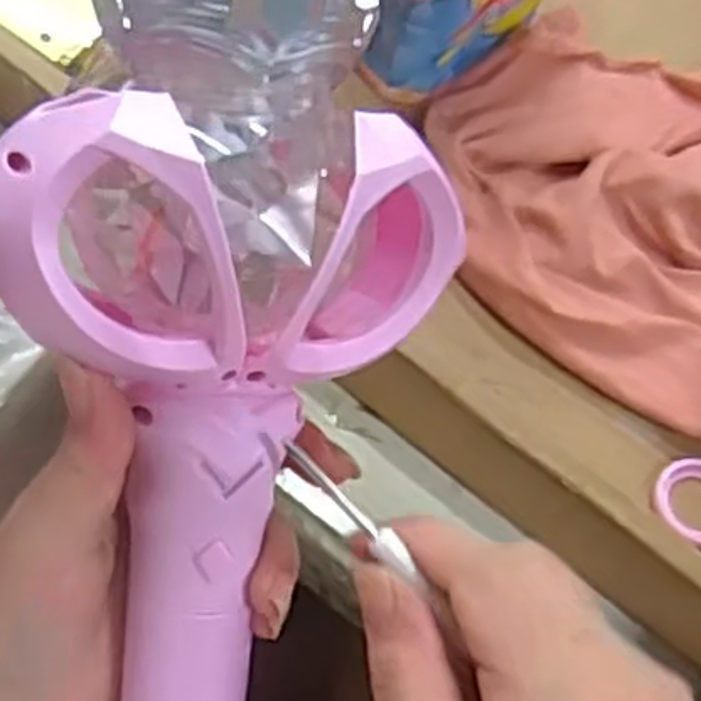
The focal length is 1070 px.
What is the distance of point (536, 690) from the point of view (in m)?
0.246

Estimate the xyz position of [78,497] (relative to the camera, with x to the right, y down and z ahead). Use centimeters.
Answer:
(-7.0, 3.8, 26.3)

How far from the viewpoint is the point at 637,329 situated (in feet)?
1.582

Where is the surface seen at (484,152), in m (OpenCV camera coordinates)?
(0.059, -0.089, 0.513)

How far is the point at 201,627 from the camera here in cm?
28.8

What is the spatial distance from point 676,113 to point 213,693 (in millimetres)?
374

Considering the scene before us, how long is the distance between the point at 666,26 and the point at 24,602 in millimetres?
456

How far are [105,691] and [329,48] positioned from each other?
0.190 meters

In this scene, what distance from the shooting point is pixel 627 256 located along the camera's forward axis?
1.619 ft

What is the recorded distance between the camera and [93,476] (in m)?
0.263

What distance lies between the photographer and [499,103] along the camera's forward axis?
535 millimetres

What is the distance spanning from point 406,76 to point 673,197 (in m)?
0.131

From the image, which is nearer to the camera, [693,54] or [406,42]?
[406,42]

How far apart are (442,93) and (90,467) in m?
0.327

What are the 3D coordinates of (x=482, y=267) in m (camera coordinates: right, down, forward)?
(0.055, -0.035, 0.477)

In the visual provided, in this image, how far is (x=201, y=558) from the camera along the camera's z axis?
280 mm

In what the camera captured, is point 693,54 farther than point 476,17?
Yes

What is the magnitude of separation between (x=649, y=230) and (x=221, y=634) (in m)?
0.300

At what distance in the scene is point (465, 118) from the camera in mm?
522

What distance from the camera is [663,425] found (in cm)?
47.1
